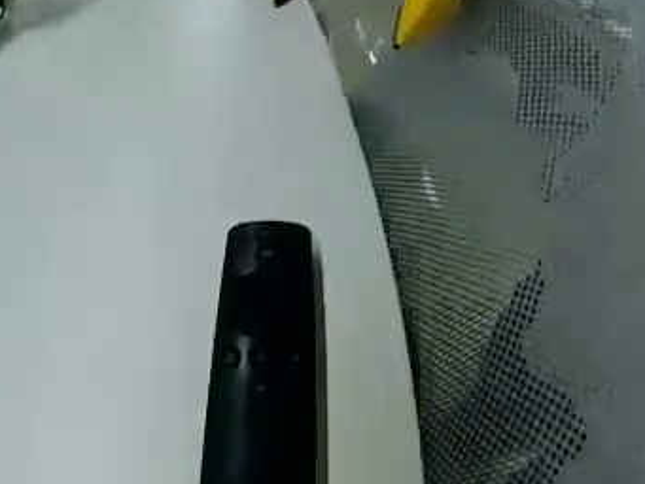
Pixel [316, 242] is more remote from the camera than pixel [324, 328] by 3.1cm.
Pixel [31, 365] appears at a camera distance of 13.1cm.
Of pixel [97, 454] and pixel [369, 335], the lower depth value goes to pixel [97, 454].
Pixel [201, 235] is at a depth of 19.0cm.
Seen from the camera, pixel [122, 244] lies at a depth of 17.9cm.
